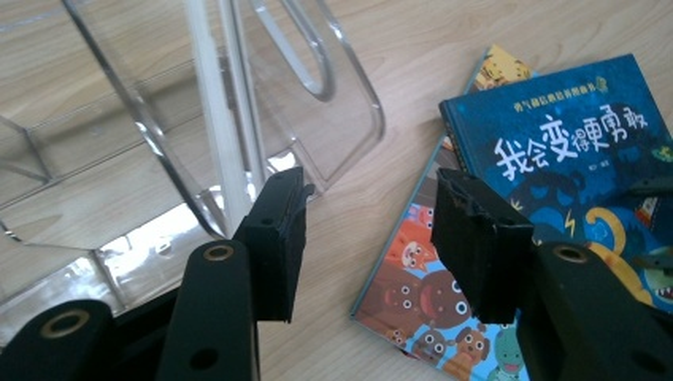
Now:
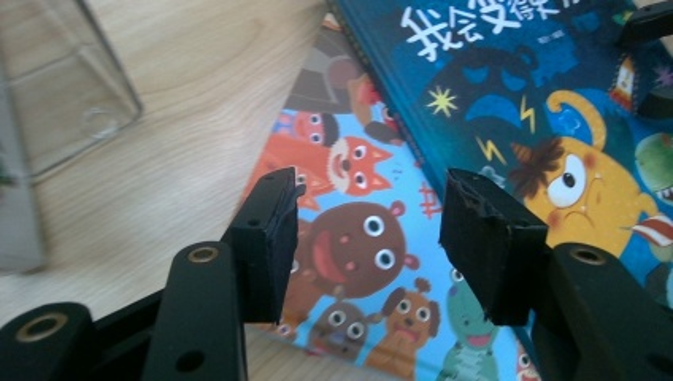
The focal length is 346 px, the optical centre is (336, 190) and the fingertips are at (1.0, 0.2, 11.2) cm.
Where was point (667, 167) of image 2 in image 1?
[666, 273]
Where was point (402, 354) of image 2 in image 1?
[463, 367]
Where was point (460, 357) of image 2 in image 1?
[498, 375]
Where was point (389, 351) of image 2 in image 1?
[456, 364]
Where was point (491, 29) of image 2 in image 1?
[556, 157]
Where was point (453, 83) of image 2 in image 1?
[522, 197]
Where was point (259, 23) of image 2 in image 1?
[396, 130]
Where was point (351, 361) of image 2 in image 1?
[434, 365]
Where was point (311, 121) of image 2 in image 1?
[428, 213]
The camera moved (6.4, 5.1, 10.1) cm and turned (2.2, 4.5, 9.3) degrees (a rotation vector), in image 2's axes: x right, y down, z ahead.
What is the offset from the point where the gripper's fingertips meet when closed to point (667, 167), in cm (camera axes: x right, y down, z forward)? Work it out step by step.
Same point in image 1: (666, 273)
Lens distortion: small
Corrected for the turn = (666, 273) rotated by (-2.2, -4.5, -9.3) degrees = (629, 232)
Disparity in y = 232 - 167 = 65 px
Pixels from centre = 232 - 190 = 42 px
Depth = (focal length * move down - pixels from centre * move ahead) / disparity = (346 * 5.1 - 42 * 10.1) / 65 = (1764.6 - 424.2) / 65 = 1340.4 / 65 = 20.6 cm
Right of the camera ~ 19.9 cm
Down from the camera ~ -1.4 cm
Offset = (right, down, depth) - fingertips = (19.9, -1.4, 20.6) - (1.0, 0.2, 11.2) = (18.9, -1.6, 9.4) cm
Between the fingers? no
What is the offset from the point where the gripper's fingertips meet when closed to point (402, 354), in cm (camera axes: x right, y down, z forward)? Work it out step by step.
Same point in image 1: (463, 367)
Lens distortion: small
Corrected for the turn = (463, 367) rotated by (-2.2, -4.5, -9.3) degrees = (463, 358)
Disparity in x = 463 - 402 = 61 px
Pixels from centre = 463 - 336 = 127 px
Depth = (focal length * move right - pixels from centre * move ahead) / disparity = (346 * 6.4 - 127 * 10.1) / 61 = (2214.4 - 1282.7) / 61 = 931.7 / 61 = 15.3 cm
Right of the camera = (x - centre x) * depth / focal length = (402 - 336) * 15.3 / 346 = 2.9 cm
Down from the camera = (y - centre y) * depth / focal length = (354 - 190) * 15.3 / 346 = 7.3 cm
Offset = (right, down, depth) - fingertips = (2.9, 7.3, 15.3) - (1.0, 0.2, 11.2) = (1.9, 7.1, 4.1) cm
Between the fingers? no
